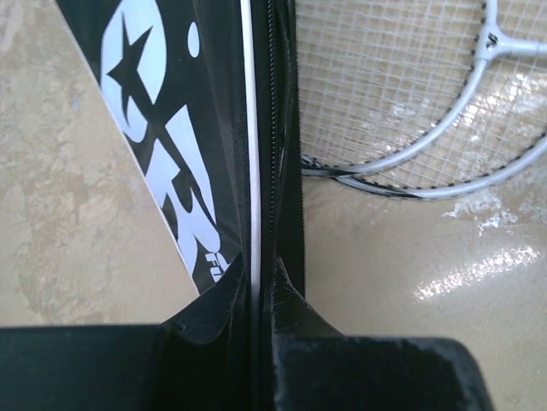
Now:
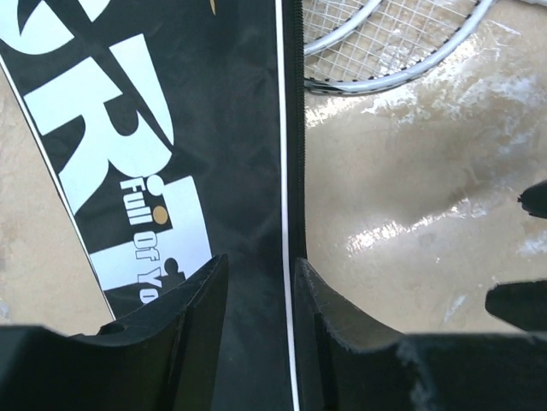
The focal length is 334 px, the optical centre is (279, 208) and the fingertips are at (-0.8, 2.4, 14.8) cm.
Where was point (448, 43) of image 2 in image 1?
[532, 149]
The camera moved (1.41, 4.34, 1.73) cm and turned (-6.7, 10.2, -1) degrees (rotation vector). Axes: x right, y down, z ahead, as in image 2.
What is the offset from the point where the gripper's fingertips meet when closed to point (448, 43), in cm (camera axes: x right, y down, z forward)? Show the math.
Same point in image 1: (532, 149)
Lens distortion: small
Corrected for the turn = (532, 149) rotated by (6.7, -10.2, 1) degrees = (455, 120)
Disparity in y = 120 - 43 = 77 px
Pixels from centre = 120 - 208 = -88 px
Depth = (focal length * move down - pixels from centre * move ahead) / disparity = (334 * 4.34 - (-88) * 1.73) / 77 = (1449.56 - (-152.24)) / 77 = 1601.8 / 77 = 20.8 cm
Right of the camera ~ 10.7 cm
Down from the camera ~ -10.4 cm
Offset = (right, down, depth) - fingertips = (10.7, -10.4, 20.8) - (-0.8, 2.4, 14.8) = (11.5, -12.8, 6.0) cm
Is that point where the fingertips would close? no
